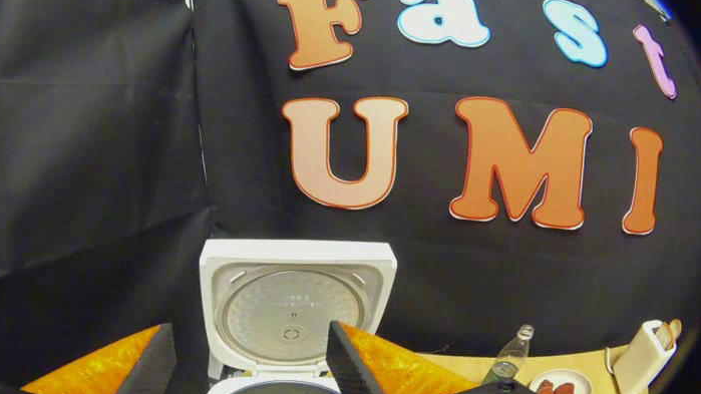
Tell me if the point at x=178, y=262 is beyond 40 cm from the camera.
Yes
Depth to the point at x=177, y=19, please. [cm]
83 cm, roughly.
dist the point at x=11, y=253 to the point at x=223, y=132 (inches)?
~29 in
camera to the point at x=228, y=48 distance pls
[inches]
Somewhere near 36 in.
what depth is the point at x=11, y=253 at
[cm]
It's 32 cm away.
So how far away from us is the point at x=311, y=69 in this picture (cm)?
83 cm or so.
